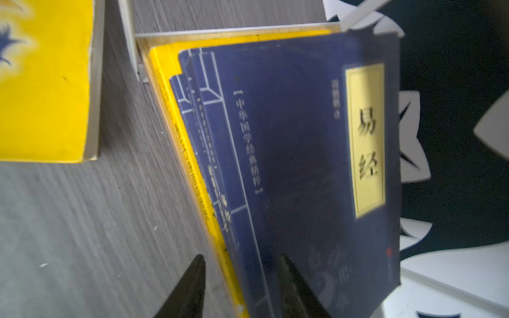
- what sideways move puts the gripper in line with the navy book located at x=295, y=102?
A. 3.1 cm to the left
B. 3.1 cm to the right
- B.
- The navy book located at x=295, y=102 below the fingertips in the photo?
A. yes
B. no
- B.
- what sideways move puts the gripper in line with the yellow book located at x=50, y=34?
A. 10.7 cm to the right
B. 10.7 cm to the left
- B.
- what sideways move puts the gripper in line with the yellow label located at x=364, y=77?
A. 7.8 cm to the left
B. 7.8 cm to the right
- B.
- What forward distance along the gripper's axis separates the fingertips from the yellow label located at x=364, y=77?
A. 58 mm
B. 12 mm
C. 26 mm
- A.
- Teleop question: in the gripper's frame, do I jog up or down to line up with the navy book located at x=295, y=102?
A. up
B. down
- A.
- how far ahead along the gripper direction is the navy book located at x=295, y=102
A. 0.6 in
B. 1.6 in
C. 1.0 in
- B.
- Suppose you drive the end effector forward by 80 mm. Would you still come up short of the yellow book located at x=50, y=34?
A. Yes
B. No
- B.
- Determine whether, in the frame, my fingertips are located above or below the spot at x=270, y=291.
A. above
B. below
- A.
